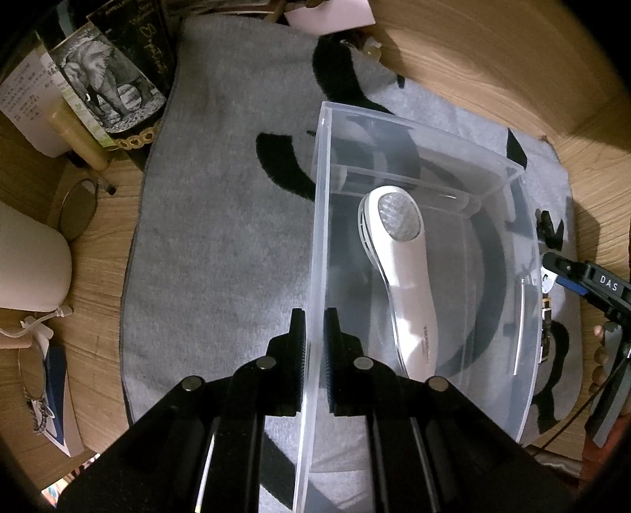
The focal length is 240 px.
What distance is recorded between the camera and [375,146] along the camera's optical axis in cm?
13.9

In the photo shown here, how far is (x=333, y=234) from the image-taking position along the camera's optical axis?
0.576 feet

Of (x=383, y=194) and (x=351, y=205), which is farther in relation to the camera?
(x=351, y=205)

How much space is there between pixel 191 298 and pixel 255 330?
0.051 m

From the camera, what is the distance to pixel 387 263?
0.144 meters

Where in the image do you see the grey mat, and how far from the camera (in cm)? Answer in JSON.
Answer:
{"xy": [221, 237], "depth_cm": 16.5}

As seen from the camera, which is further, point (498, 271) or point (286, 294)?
point (498, 271)

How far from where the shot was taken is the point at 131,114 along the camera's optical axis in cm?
9.7

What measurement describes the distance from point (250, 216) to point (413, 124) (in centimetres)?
12.6

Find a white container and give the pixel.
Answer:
(27, 264)

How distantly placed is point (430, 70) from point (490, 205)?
7.57 inches

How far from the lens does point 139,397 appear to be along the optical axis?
0.424ft

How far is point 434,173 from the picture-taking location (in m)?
0.158

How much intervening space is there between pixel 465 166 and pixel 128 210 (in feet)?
0.913

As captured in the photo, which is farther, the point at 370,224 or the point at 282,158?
the point at 282,158

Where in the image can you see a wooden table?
(493,59)

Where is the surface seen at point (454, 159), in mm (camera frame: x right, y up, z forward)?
(97, 67, 139)

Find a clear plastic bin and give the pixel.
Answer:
(516, 252)

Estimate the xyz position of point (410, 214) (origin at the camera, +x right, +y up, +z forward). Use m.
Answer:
(0.061, 0.026, 0.146)

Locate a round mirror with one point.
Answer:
(77, 209)

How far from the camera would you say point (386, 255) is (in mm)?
144

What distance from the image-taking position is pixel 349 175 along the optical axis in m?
0.170
